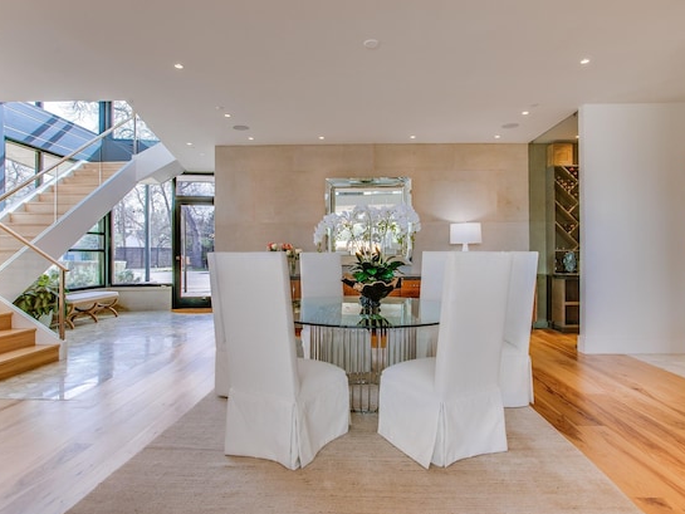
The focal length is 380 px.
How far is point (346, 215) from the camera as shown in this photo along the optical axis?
275 cm

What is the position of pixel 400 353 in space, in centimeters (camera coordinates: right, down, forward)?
(47, 80, 316)

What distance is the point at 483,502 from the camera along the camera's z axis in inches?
64.9

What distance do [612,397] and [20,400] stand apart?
14.5 ft

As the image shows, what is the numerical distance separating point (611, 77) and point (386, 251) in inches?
126

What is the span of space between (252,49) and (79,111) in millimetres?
6251

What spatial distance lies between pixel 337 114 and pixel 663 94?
3.41 m

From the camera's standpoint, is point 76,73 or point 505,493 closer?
point 505,493

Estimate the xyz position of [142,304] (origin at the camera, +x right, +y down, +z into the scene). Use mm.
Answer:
(-3873, 925, 7318)

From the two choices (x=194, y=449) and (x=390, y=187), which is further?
(x=390, y=187)

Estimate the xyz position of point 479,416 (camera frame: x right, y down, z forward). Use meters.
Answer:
(0.71, 0.83, 2.00)

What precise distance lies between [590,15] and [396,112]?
2091 millimetres

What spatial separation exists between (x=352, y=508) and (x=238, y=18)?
3008 millimetres

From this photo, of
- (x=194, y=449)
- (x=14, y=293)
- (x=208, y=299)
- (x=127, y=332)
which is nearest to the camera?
(x=194, y=449)

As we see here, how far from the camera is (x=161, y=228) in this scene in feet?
25.3

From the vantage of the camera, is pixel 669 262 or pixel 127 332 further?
pixel 127 332

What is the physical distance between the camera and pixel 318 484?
5.76 ft

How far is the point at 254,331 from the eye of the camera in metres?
1.87

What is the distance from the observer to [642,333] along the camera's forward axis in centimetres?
425

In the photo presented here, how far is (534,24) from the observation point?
272 cm

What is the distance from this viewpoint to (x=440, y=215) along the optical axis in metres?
5.63

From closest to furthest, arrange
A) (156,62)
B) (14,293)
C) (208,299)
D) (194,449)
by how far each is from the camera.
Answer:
(194,449) < (156,62) < (14,293) < (208,299)

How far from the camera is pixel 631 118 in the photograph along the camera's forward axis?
4278mm
